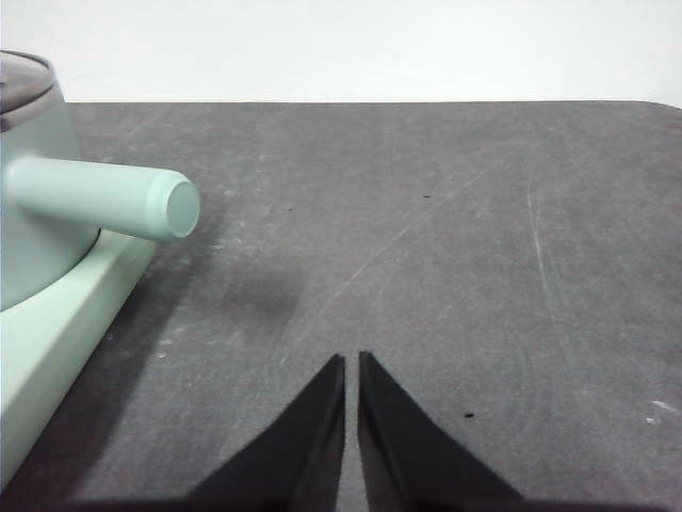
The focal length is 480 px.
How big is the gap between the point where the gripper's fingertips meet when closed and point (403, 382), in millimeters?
152

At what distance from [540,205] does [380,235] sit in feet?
0.51

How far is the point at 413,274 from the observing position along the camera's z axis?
348 mm

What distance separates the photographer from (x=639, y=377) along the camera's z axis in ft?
0.88

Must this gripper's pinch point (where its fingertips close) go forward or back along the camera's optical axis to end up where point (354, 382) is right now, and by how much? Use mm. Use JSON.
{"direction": "forward", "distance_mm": 143}

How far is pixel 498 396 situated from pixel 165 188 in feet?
0.64

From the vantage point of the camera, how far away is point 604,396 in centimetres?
25.8

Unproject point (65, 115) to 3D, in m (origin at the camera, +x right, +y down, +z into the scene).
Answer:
(-0.149, -0.073, 0.253)

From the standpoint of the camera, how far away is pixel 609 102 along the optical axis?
68.1 centimetres

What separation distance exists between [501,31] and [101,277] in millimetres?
583

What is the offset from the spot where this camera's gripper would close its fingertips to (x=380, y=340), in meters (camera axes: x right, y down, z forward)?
(0.018, 0.023, 0.170)

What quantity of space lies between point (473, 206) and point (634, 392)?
0.695 ft

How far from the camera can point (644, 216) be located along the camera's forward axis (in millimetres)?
416

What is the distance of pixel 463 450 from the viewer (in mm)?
78

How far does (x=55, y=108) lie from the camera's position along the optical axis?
242 mm

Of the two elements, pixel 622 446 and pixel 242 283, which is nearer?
pixel 622 446

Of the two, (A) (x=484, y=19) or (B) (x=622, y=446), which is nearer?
(B) (x=622, y=446)

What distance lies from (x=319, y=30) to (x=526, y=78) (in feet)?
0.95

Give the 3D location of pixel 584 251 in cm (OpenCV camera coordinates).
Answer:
(18.1, -0.3, 37.2)

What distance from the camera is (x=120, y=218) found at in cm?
20.2

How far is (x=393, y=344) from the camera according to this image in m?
0.29

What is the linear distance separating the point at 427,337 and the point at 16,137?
0.24m

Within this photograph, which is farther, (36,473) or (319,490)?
(36,473)

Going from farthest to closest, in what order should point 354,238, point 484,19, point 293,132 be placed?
point 484,19, point 293,132, point 354,238

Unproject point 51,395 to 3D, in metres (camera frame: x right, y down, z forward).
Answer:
(-0.133, 0.063, 0.216)

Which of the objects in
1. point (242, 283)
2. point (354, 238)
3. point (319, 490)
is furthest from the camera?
point (354, 238)

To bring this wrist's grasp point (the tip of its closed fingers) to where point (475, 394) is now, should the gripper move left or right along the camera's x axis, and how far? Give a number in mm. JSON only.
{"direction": "right", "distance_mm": 67}
